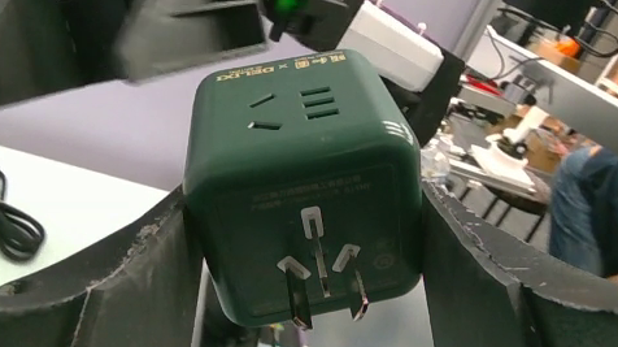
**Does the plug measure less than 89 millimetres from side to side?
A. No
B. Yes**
B

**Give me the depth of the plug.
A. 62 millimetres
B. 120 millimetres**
B

